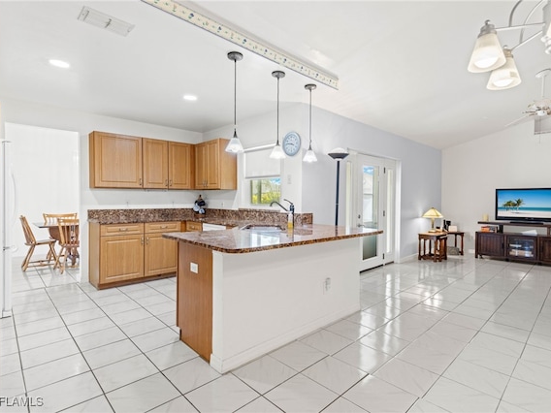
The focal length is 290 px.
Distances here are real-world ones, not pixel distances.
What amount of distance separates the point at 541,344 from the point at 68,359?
158 inches

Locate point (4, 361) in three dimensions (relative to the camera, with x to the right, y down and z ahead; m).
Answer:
(-2.09, 1.19, 2.35)

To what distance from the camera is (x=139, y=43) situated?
103 inches

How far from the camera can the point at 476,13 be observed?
2.54 meters

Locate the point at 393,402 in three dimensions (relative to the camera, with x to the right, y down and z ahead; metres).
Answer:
(0.75, 1.24, 1.83)

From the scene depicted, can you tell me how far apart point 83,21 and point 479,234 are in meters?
7.55

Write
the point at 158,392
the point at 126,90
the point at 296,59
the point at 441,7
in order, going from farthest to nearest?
the point at 126,90, the point at 296,59, the point at 441,7, the point at 158,392

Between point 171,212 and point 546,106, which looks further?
point 171,212

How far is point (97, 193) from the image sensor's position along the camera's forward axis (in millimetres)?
4749

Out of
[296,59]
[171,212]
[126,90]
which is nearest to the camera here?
[296,59]

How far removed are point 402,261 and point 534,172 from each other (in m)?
3.53

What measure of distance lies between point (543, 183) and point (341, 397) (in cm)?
692

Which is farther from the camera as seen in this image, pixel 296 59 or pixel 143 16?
pixel 296 59

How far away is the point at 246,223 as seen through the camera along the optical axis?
4.54 metres

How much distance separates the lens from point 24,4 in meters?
2.15

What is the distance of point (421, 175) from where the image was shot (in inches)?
261

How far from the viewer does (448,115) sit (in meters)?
5.16

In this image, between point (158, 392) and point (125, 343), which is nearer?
point (158, 392)

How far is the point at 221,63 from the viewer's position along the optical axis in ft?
9.76

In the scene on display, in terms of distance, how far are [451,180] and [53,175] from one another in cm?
940

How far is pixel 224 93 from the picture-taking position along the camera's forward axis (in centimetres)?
373

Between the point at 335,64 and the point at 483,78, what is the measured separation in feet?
7.19

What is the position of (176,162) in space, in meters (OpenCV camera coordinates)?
(-1.75, -0.78, 5.29)
